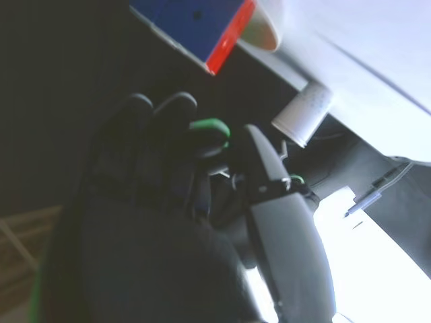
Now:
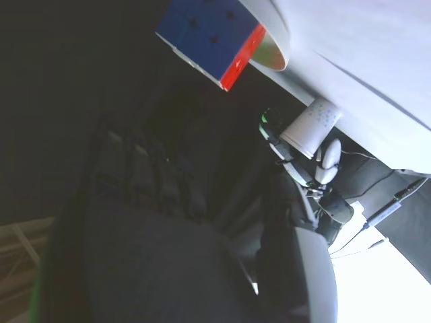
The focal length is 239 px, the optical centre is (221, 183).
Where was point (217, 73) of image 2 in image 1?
[202, 54]
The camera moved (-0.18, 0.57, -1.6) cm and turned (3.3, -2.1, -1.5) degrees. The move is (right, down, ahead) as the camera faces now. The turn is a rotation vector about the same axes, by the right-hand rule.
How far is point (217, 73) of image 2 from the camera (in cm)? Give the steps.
In image 1: (202, 54)
Lens distortion: too large to triangulate
Depth by eye: about 16.8 cm
